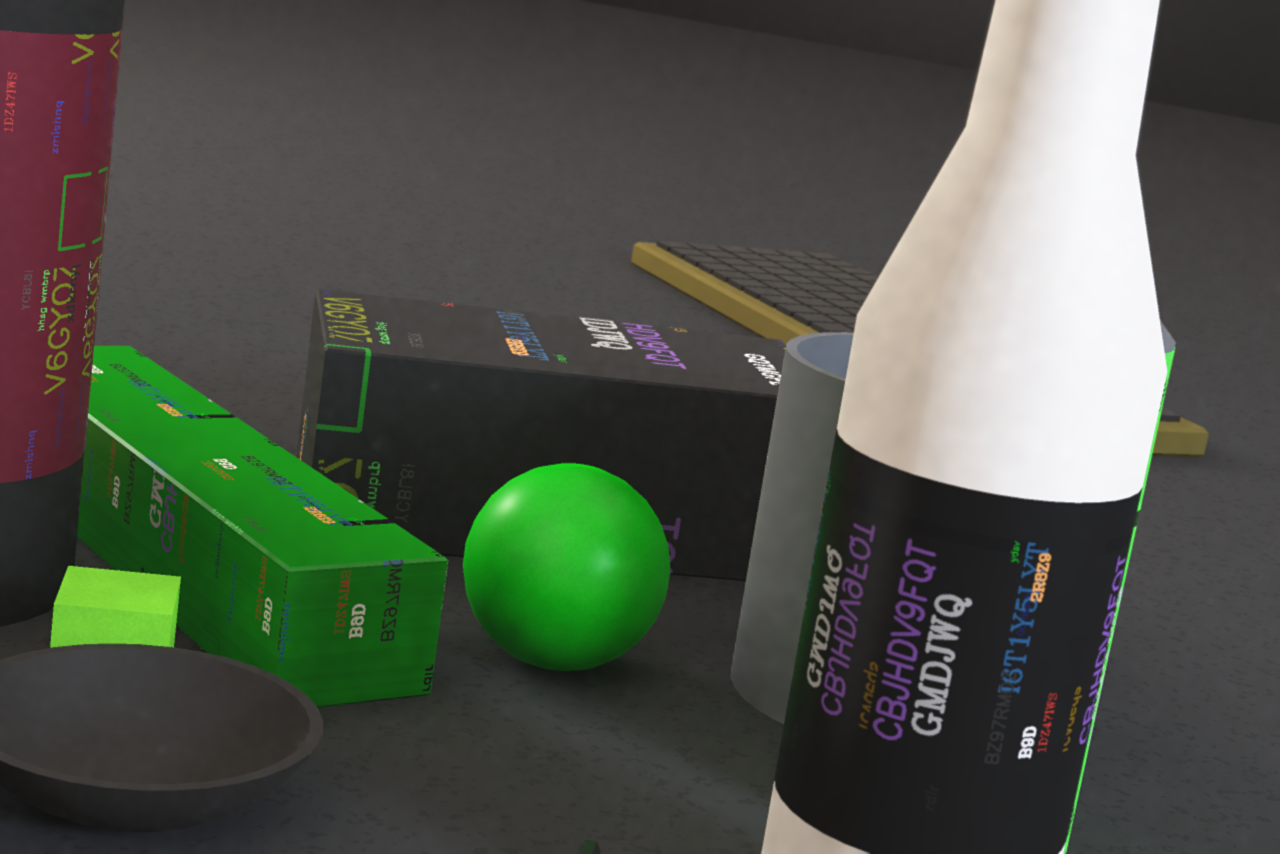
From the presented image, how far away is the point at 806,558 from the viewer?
572 mm

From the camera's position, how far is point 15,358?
54.7 centimetres

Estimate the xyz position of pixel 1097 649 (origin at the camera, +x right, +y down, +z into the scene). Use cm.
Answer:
(8.8, 4.3, 41.5)

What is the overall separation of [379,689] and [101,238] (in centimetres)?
14.1

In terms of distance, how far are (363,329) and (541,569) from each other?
150 mm

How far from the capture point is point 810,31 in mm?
3409

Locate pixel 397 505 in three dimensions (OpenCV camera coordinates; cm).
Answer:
(-7.5, 2.4, 66.9)

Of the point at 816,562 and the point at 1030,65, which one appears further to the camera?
the point at 816,562

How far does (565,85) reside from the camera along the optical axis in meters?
2.16

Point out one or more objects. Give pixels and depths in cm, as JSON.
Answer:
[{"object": "ball", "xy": [566, 567], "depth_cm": 56.5}]

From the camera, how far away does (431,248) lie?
118.5 cm

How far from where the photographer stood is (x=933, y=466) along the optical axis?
397mm

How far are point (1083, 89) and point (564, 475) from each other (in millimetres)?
227

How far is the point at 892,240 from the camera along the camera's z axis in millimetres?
1471

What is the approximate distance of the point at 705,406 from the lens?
678mm

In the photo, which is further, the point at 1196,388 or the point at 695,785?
the point at 1196,388

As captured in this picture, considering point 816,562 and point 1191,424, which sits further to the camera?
point 1191,424

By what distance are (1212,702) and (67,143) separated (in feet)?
1.21
